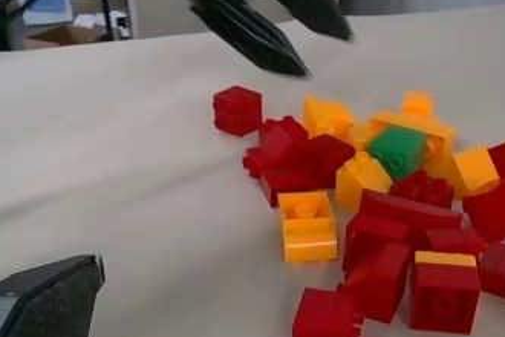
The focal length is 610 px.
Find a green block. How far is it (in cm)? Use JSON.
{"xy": [400, 149], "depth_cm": 41.1}
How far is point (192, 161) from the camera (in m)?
0.452
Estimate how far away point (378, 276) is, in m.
0.302
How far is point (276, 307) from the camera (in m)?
0.318
